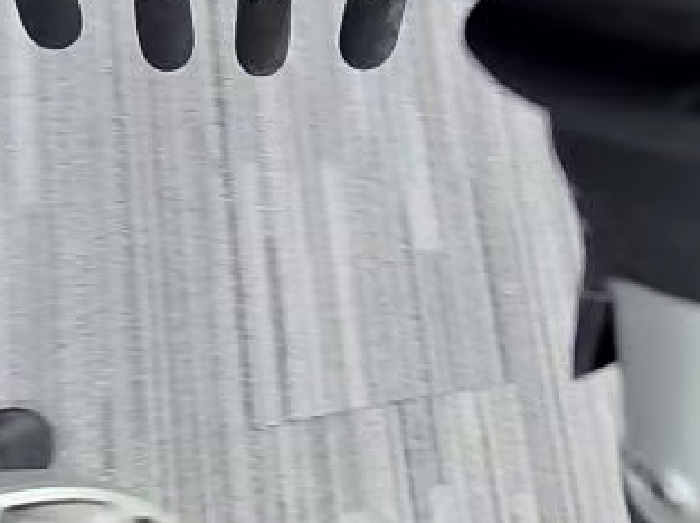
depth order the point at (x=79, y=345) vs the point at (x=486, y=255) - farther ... the point at (x=486, y=255)
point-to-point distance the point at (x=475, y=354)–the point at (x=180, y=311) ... 35.0cm
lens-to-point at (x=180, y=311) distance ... 59.9cm
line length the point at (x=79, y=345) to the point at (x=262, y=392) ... 17.7cm
